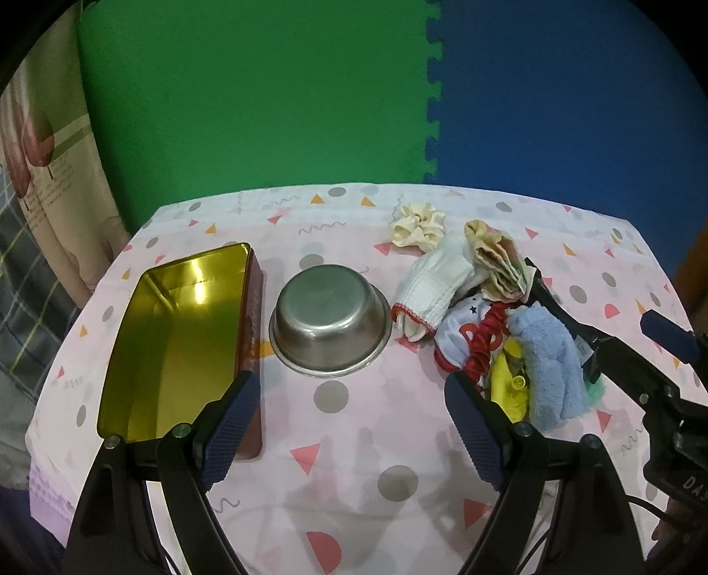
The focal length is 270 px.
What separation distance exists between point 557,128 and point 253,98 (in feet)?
1.78

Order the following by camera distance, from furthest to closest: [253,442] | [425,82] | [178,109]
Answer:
[178,109], [425,82], [253,442]

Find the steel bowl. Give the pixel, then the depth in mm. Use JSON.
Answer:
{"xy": [330, 318], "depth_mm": 237}

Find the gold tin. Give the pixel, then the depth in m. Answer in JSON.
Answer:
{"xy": [177, 335], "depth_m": 0.281}

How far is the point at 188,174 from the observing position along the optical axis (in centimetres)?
47.3

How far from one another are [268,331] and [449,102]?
1.430 ft

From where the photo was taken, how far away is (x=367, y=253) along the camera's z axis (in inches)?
13.57

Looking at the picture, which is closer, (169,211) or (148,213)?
(169,211)

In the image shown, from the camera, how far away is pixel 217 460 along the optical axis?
0.223ft

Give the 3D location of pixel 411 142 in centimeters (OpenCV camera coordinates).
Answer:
(10.2, -27.3, 40.8)

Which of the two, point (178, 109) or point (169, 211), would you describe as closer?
point (178, 109)

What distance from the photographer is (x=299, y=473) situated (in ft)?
0.61

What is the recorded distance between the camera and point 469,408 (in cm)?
8.8

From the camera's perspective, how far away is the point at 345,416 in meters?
0.22

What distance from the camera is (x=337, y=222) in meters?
0.39

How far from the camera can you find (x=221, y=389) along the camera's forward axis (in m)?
0.24

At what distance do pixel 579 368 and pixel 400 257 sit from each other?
0.24 metres

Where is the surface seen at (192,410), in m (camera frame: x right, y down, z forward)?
(-0.161, 0.111, 0.223)

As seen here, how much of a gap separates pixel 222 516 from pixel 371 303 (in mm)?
241
